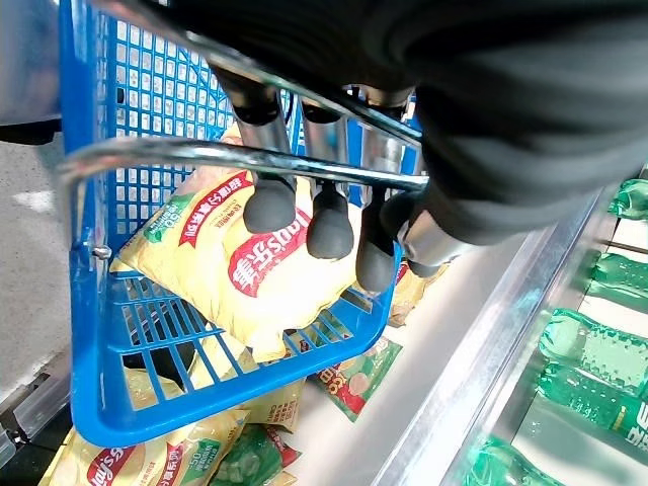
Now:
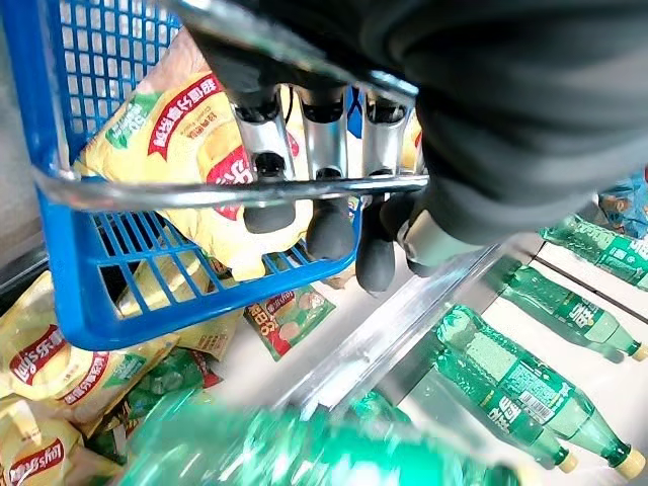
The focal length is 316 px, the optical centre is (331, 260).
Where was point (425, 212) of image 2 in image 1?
on the gripper
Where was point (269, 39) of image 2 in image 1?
moved
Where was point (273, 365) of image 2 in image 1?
[350, 428]
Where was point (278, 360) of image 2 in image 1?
[355, 422]
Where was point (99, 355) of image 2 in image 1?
[173, 448]
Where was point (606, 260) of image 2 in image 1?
out of view
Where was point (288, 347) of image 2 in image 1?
[362, 403]
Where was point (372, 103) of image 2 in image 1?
on the gripper
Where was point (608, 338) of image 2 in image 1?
out of view
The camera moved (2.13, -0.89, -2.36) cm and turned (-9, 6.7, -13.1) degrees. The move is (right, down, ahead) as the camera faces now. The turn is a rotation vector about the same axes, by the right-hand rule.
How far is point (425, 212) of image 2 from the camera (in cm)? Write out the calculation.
Match in image 1: it moves with the camera, so can't triangulate
Depth by eye ≈ 8.6 cm
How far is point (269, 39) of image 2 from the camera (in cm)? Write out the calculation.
Match in image 1: it moved, so can't triangulate
Depth by eye ≈ 6.6 cm
